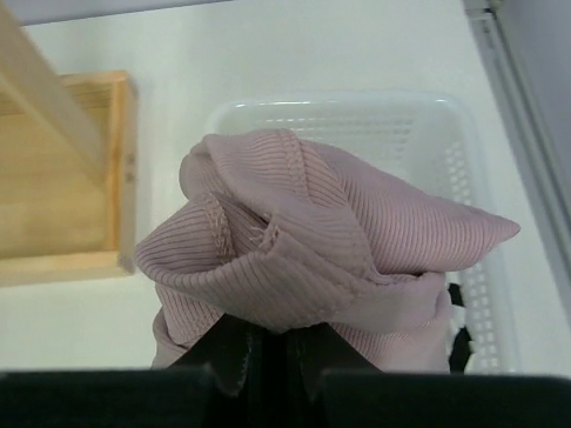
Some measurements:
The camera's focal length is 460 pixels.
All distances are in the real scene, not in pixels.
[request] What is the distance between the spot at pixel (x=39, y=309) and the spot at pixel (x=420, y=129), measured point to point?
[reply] 453mm
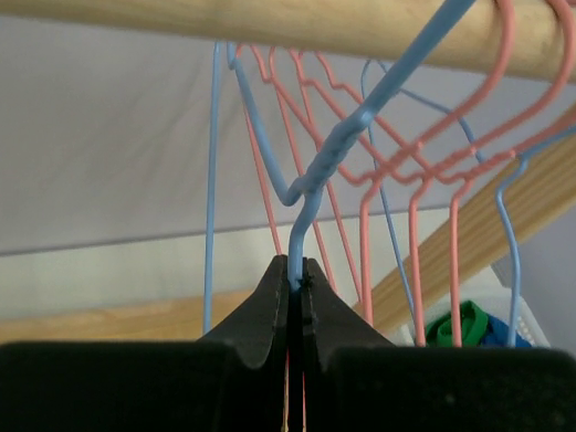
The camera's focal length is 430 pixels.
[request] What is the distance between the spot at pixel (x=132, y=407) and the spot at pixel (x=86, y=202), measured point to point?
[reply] 583mm
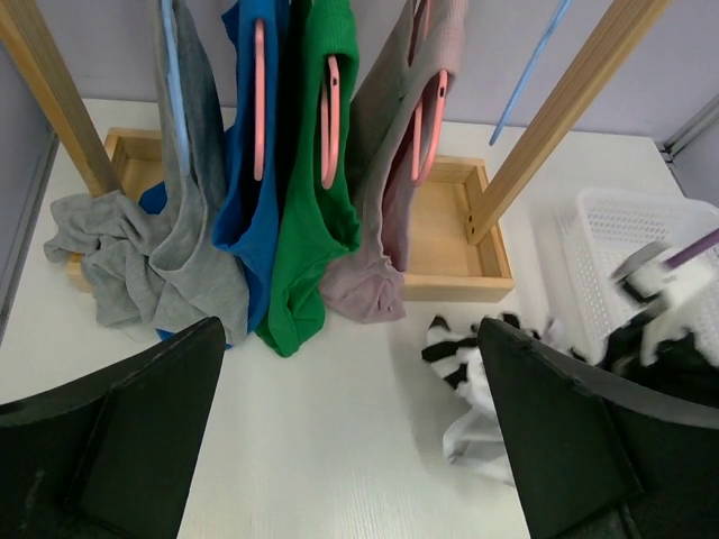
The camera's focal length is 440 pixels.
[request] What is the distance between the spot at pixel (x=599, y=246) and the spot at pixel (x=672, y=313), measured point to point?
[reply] 465mm
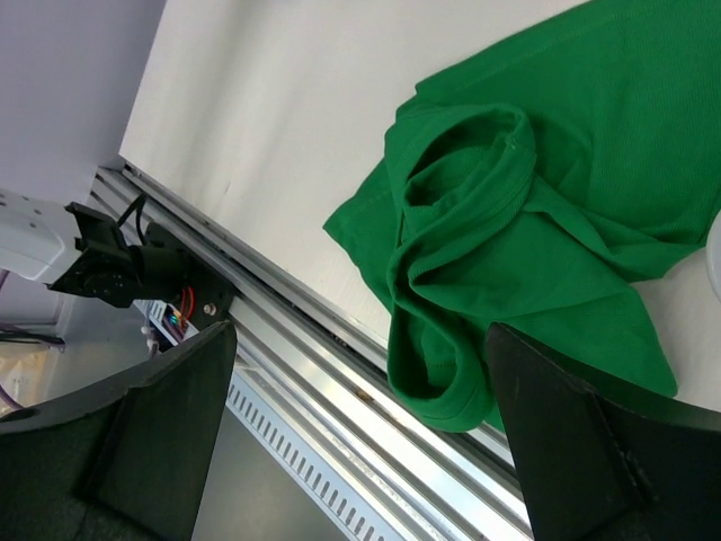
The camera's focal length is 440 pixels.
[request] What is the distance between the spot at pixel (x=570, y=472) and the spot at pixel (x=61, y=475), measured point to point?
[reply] 93mm
